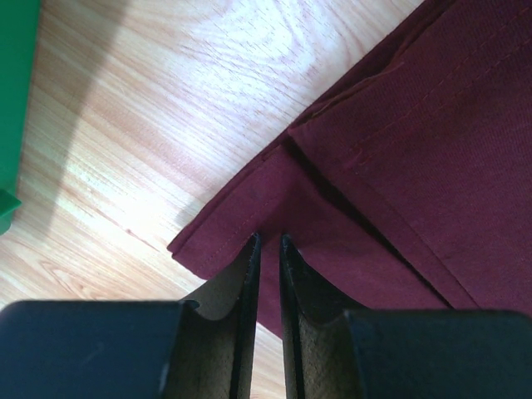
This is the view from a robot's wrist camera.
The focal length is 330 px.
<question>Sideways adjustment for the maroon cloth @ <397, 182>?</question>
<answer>1.9 inches to the right</answer>
